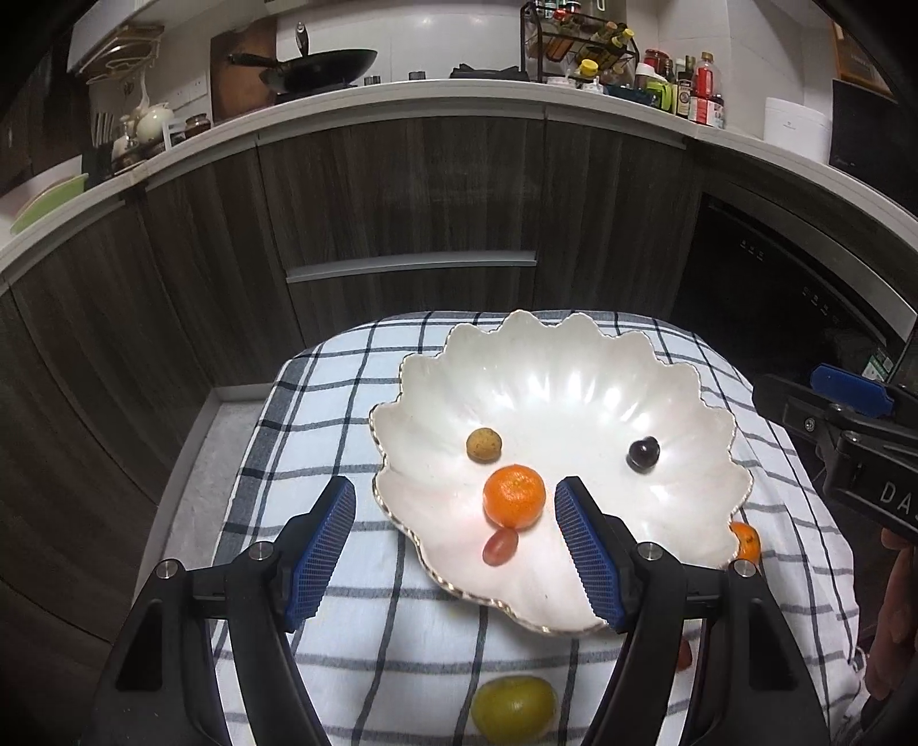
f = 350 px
Looking from the camera, where would a wedge on the dark cherry located at 644,454 stop it from drifting sideways into the small brown fruit located at 485,445, left or right?

left

If you read the photo like a line of Hebrew text, does the dark cherry located at 644,454 come before or after the middle?

before

